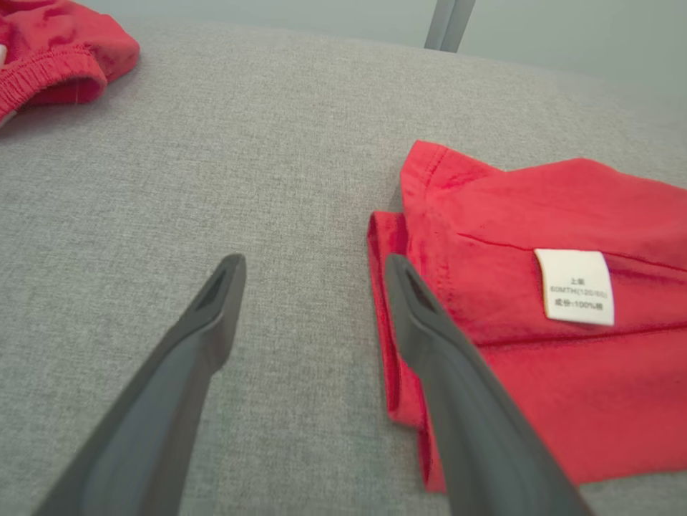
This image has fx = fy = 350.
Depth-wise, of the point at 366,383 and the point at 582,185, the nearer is the point at 366,383.
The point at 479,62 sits 358 millimeters from the camera.
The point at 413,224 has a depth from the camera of 159 millimeters.
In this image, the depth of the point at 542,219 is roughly 171 millimeters.
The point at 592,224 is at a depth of 175 millimeters.
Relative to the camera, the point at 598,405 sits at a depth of 137 millimeters.
